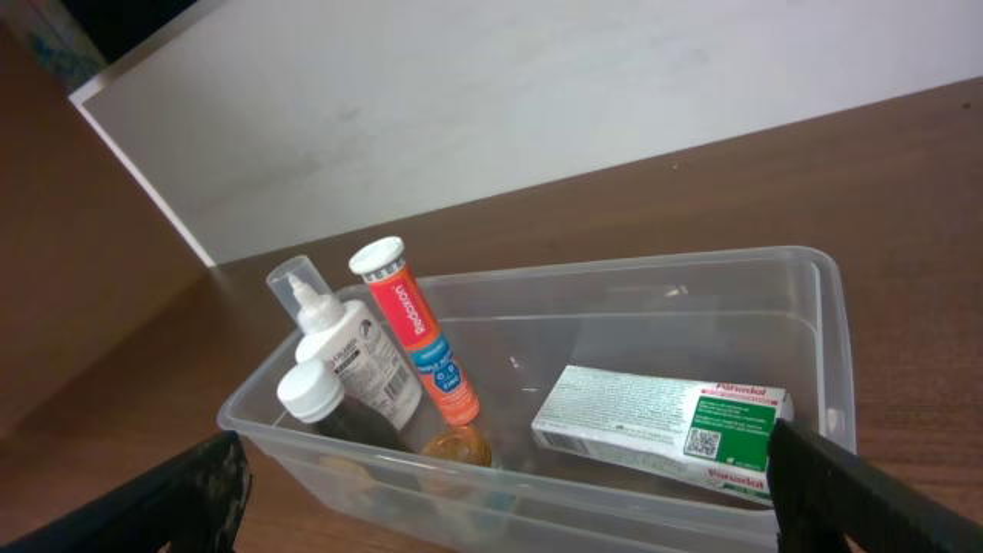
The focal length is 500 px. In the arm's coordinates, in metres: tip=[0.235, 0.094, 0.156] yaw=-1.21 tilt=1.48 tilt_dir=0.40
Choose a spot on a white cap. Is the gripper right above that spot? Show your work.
White cap: at (309, 390)
Where the gripper would land: below the picture
Error right in the picture ≈ -0.125 m
Error up in the picture ≈ 0.126 m
Picture right, in the arm's axes = (cos(yaw), sin(yaw)) = (cos(-1.21), sin(-1.21)) = (0.353, -0.936)
Picture up, in the arm's axes = (-sin(yaw), cos(yaw)) = (0.936, 0.353)
Move = error right · picture right + error up · picture up = -0.125 · (0.353, -0.936) + 0.126 · (0.936, 0.353) = (0.074, 0.161) m
Goal = tip + move = (0.235, 0.094) + (0.074, 0.161) = (0.309, 0.255) m
Length of the move = √(0.074² + 0.161²) = 0.177 m
Lined up (within 0.02 m)? 0.177 ≥ 0.02, so no
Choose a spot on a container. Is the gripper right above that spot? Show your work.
Container: at (722, 315)
Where the gripper would land: below the picture
Error right in the picture ≈ 0.084 m
Error up in the picture ≈ 0.144 m
Picture right, in the arm's axes = (cos(yaw), sin(yaw)) = (cos(-1.21), sin(-1.21)) = (0.353, -0.936)
Picture up, in the arm's axes = (-sin(yaw), cos(yaw)) = (0.936, 0.353)
Move = error right · picture right + error up · picture up = 0.084 · (0.353, -0.936) + 0.144 · (0.936, 0.353) = (0.164, -0.028) m
Goal = tip + move = (0.235, 0.094) + (0.164, -0.028) = (0.399, 0.066) m
Length of the move = √(0.164² + (-0.028)²) = 0.166 m
Lined up (within 0.02 m)? 0.166 ≥ 0.02, so no
